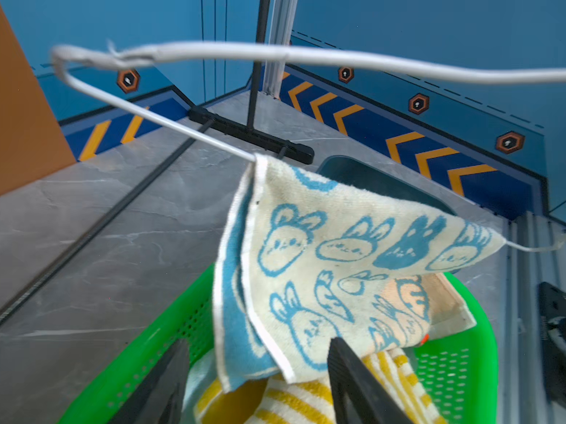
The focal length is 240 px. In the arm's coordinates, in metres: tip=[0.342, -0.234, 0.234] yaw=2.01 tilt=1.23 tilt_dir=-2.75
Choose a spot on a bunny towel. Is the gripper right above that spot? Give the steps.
Bunny towel: at (334, 257)
Where the gripper would land: (236, 412)
Gap right in the image ≈ 0.068 m
Gap up in the image ≈ 0.083 m
Image right, in the arm's axes = (cos(yaw), sin(yaw)) = (cos(2.01), sin(2.01)) = (-0.425, 0.905)
Image up, in the arm's axes = (-sin(yaw), cos(yaw)) = (-0.905, -0.425)
Move = gap right * image right + gap up * image up = 0.068 * (-0.425, 0.905) + 0.083 * (-0.905, -0.425) = (-0.104, 0.026) m
Goal = tip + move = (0.342, -0.234) + (-0.104, 0.026) = (0.238, -0.208) m
Distance to move = sqrt((-0.104)^2 + 0.026^2) = 0.107 m
Lined up (within 0.02 m)? 0.107 >= 0.02, so no
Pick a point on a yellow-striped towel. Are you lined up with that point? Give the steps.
Yellow-striped towel: at (295, 408)
Where the gripper would land: (236, 412)
Gap right in the image ≈ 0.039 m
Gap up in the image ≈ -0.004 m
Image right, in the arm's axes = (cos(yaw), sin(yaw)) = (cos(2.01), sin(2.01)) = (-0.425, 0.905)
Image up, in the arm's axes = (-sin(yaw), cos(yaw)) = (-0.905, -0.425)
Move = gap right * image right + gap up * image up = 0.039 * (-0.425, 0.905) + (-0.004) * (-0.905, -0.425) = (-0.013, 0.037) m
Goal = tip + move = (0.342, -0.234) + (-0.013, 0.037) = (0.329, -0.197) m
Distance to move = sqrt((-0.013)^2 + 0.037^2) = 0.039 m
Lined up (within 0.02 m)? 0.039 >= 0.02, so no
